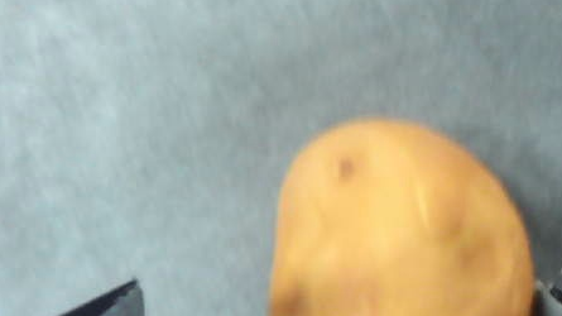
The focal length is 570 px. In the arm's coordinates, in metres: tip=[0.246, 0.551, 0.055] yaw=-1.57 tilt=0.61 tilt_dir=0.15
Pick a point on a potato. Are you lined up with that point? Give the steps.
Potato: pixel (398, 310)
Spot straight below the gripper: (348, 295)
Offset right in the picture ≈ 0.012 m
Offset up in the picture ≈ -0.004 m
Picture right, in the arm's axes = (cos(yaw), sin(yaw)) = (cos(-1.57), sin(-1.57)) = (0.001, -1.000)
Picture up, in the arm's axes = (-sin(yaw), cos(yaw)) = (1.000, 0.001)
Move = offset right * picture right + offset up * picture up = 0.012 * (0.001, -1.000) + (-0.004) * (1.000, 0.001) = (-0.004, -0.012) m
Goal = tip + move = (0.246, 0.551) + (-0.004, -0.012) = (0.242, 0.539) m
Distance to move = sqrt((-0.004)^2 + (-0.012)^2) = 0.013 m
Lined up (within 0.02 m)? 0.013 < 0.02, so yes
